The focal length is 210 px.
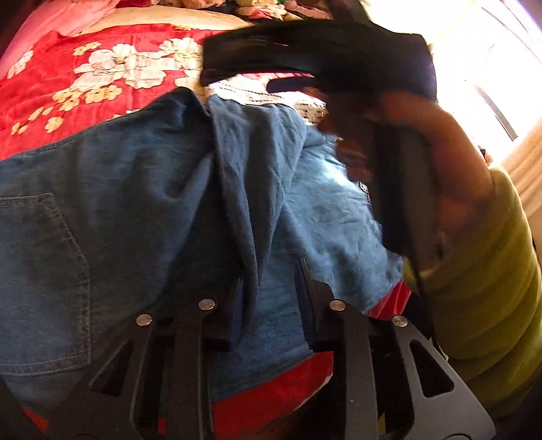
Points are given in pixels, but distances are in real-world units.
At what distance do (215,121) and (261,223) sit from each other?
88 millimetres

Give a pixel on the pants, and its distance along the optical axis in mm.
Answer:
(112,210), 94 mm

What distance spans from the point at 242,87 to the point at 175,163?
20.5 cm

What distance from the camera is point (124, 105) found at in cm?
14.8

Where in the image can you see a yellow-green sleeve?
[488,270]

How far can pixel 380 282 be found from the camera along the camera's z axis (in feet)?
0.605

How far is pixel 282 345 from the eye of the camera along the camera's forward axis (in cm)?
11.6

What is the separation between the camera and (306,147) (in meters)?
0.218

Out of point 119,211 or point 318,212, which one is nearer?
point 119,211

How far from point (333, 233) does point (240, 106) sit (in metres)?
0.156

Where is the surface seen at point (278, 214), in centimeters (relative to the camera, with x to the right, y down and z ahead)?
(0.6, -0.1, 14.5)

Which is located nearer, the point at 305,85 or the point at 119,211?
the point at 119,211

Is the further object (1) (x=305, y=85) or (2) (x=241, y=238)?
(1) (x=305, y=85)

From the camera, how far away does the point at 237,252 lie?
121mm

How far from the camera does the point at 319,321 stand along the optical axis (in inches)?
2.76

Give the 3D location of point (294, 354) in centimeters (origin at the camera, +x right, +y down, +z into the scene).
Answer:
(1.6, 9.3, 11.6)

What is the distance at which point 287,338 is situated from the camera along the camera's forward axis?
119 mm

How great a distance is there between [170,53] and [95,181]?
27.6cm

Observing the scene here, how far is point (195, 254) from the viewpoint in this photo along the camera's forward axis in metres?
0.111
